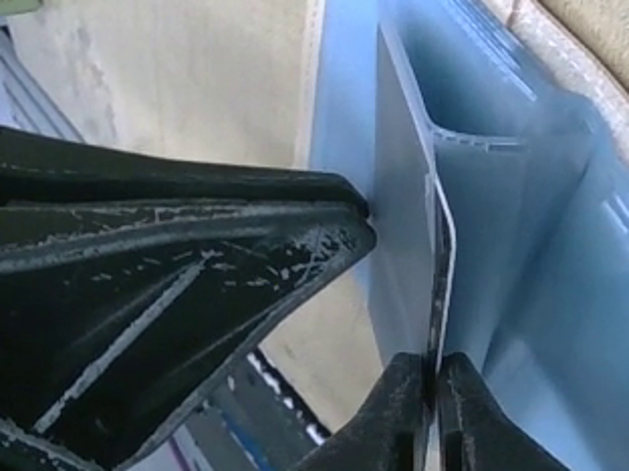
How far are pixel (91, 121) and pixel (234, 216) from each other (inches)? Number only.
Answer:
13.1
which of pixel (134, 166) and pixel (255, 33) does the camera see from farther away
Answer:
pixel (255, 33)
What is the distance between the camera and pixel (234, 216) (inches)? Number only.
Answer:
6.4
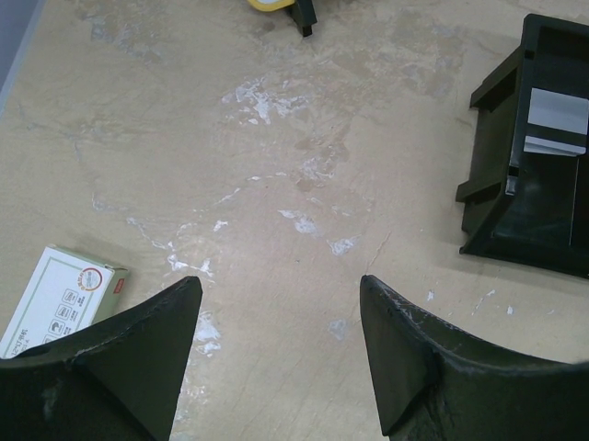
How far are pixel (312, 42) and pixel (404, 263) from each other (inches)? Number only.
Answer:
8.7
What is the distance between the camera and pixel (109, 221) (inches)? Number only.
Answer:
12.1
